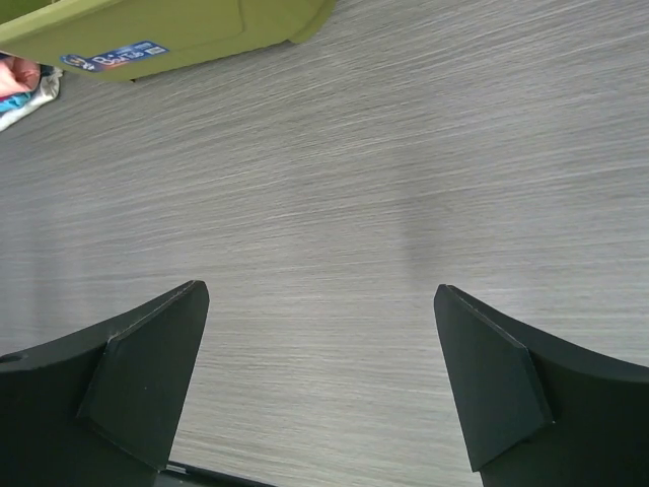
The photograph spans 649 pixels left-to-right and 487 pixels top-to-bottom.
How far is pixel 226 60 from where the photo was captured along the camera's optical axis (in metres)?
0.430

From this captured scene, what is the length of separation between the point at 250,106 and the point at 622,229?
347mm

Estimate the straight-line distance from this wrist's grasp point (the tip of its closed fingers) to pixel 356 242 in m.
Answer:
0.221

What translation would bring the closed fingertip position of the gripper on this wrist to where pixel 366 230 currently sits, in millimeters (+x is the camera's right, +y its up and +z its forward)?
(40, 29, 213)

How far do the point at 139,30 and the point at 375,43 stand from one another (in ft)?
0.666

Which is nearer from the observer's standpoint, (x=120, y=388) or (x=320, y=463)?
(x=120, y=388)

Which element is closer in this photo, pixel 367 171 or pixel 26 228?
pixel 367 171

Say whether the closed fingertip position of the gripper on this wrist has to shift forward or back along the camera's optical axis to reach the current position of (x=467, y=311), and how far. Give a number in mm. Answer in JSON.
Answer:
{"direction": "back", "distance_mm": 34}

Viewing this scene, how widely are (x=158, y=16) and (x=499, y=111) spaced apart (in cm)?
27.8

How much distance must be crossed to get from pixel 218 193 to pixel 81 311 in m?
0.294

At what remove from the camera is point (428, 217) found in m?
0.337

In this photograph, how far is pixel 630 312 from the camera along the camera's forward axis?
27.7 cm

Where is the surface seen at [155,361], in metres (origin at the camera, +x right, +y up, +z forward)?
(-0.045, -0.032, 0.105)

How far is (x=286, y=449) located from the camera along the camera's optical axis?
406mm

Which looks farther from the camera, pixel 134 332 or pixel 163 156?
pixel 163 156

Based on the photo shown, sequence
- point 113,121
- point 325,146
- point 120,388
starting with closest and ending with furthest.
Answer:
point 120,388
point 325,146
point 113,121

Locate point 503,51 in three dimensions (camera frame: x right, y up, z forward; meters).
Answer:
(0.139, 0.150, 0.308)

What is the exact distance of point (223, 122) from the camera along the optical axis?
0.433 m

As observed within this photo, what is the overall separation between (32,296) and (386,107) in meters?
0.602

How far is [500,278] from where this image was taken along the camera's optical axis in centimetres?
31.4

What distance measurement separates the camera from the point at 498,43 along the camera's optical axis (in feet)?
1.016

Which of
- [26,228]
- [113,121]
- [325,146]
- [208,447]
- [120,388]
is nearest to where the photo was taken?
[120,388]

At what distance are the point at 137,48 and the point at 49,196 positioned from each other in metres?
0.337

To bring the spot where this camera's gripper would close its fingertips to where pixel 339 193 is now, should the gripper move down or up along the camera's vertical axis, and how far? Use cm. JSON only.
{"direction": "up", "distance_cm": 6.5}

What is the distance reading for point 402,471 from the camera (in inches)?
13.88

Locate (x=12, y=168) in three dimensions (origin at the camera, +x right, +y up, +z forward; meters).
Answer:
(-0.498, 0.118, 0.624)

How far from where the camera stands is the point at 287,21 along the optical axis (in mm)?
342
